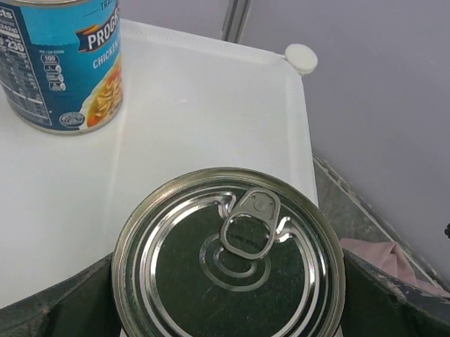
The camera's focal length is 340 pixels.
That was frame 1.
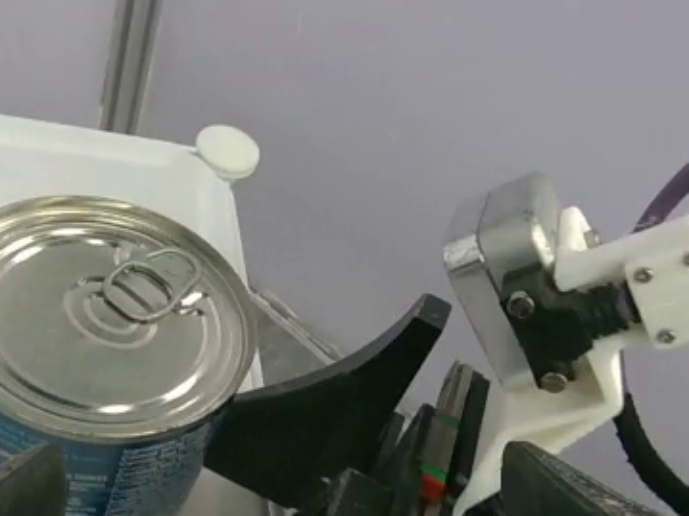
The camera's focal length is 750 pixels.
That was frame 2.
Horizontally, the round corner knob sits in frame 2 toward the left.
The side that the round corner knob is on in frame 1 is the right.
